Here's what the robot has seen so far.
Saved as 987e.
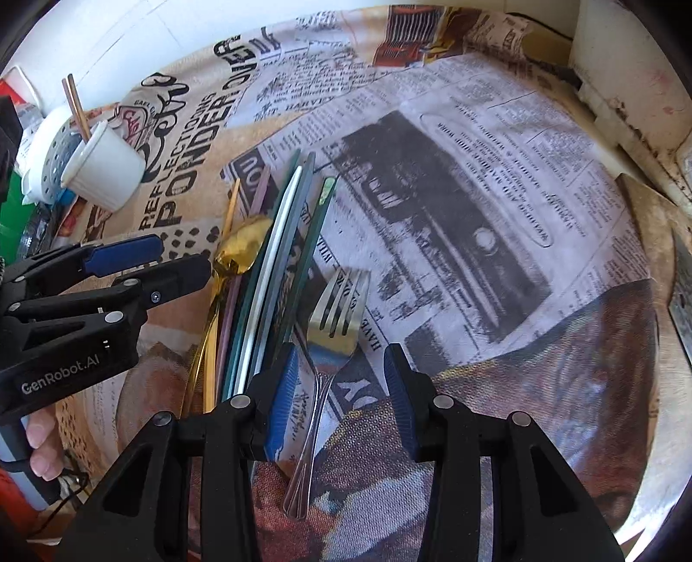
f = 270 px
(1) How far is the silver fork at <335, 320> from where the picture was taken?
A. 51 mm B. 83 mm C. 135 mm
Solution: C. 135 mm
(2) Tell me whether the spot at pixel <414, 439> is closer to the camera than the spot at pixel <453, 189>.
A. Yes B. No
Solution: A. Yes
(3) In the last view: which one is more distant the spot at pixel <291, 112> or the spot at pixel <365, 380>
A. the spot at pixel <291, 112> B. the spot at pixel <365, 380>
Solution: A. the spot at pixel <291, 112>
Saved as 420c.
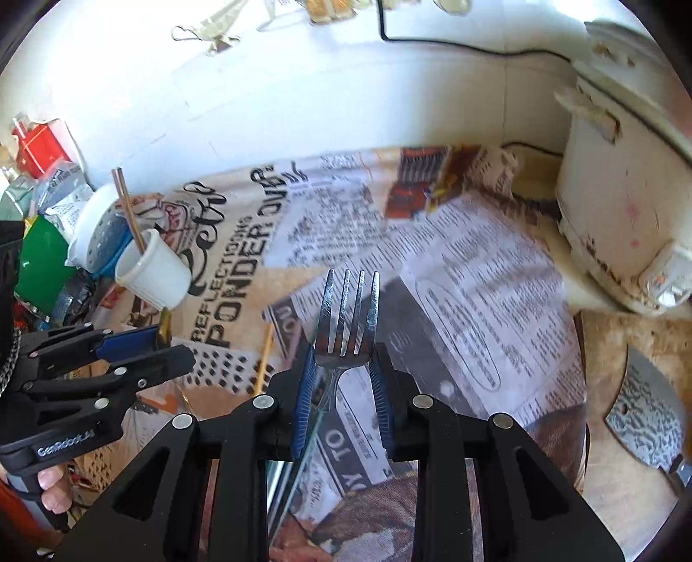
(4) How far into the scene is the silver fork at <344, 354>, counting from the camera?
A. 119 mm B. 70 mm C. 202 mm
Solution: A. 119 mm
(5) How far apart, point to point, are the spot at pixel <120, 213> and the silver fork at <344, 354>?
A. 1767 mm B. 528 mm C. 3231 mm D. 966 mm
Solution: B. 528 mm
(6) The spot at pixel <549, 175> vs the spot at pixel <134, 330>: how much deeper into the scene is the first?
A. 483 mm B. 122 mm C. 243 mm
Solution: B. 122 mm
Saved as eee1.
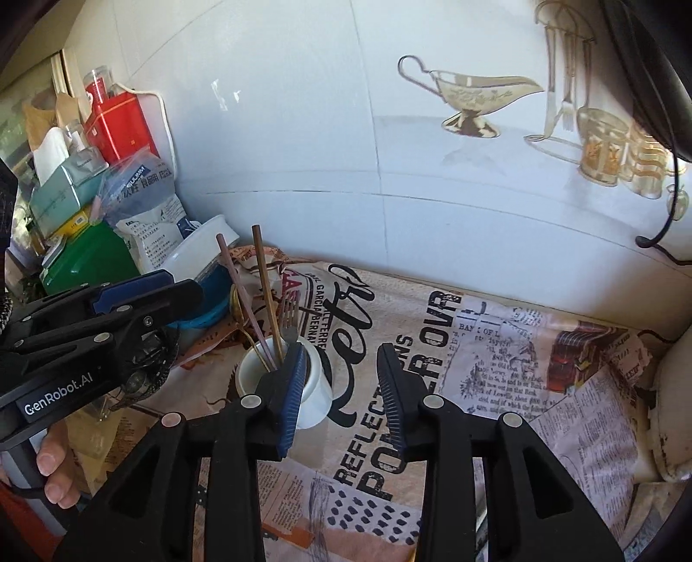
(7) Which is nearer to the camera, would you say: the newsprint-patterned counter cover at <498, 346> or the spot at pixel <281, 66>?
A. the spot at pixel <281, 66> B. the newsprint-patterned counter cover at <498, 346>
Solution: A. the spot at pixel <281, 66>
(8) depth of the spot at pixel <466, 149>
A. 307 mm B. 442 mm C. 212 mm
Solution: C. 212 mm
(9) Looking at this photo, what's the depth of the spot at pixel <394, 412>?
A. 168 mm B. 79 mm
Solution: B. 79 mm
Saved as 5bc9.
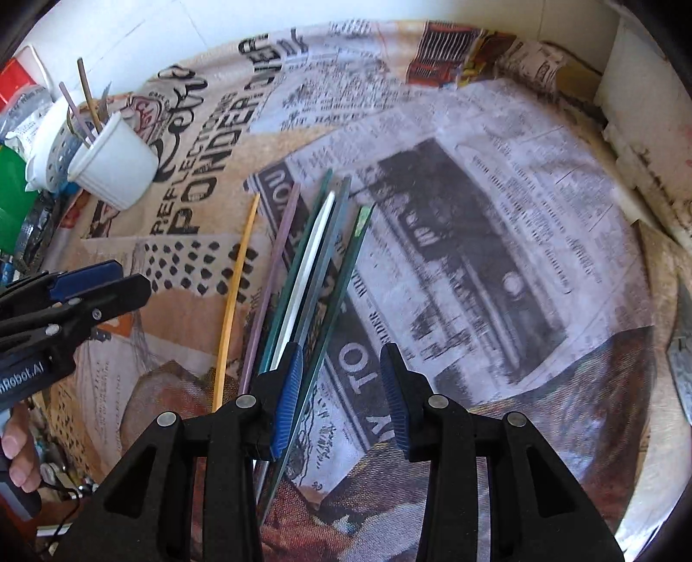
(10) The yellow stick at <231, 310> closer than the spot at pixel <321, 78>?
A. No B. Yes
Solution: B. Yes
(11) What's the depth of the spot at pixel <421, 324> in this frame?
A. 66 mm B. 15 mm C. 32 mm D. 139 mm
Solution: D. 139 mm
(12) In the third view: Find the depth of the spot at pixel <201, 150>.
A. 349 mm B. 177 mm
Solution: A. 349 mm
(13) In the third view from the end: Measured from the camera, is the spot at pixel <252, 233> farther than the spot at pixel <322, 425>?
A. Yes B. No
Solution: A. Yes
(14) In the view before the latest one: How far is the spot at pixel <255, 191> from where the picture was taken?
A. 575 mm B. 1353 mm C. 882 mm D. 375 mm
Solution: D. 375 mm
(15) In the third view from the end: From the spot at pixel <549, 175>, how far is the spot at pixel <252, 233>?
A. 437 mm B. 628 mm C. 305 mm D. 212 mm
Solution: A. 437 mm
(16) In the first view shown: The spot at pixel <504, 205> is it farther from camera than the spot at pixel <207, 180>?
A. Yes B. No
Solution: B. No
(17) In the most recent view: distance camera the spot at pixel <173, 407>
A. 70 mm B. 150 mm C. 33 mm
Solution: B. 150 mm
